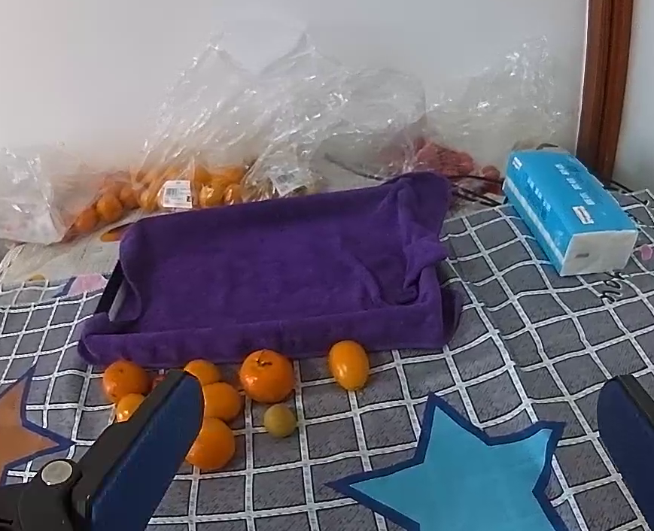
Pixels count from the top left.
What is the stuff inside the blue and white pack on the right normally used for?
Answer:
Wiping hands, faces or spills
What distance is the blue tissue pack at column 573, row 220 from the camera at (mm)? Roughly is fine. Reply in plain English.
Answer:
The picture puts the blue tissue pack at column 573, row 220 at a depth of 382 mm.
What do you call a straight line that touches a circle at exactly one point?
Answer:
A tangent
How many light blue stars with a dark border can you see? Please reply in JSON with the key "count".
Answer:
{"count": 1}
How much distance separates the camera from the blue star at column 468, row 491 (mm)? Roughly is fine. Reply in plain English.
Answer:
In camera coordinates, the blue star at column 468, row 491 has a depth of 269 mm.
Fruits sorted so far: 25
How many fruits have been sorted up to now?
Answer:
So far, 25 fruits have been sorted.
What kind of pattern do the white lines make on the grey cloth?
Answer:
The white lines cross to form a grid of squares or diamonds.
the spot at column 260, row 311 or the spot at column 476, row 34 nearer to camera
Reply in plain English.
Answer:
Looking at the spot at column 260, row 311 and the spot at column 476, row 34, the camera sits closer to the spot at column 260, row 311.
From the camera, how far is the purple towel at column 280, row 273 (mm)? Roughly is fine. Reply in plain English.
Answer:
The range from the camera to the purple towel at column 280, row 273 is 478 mm.
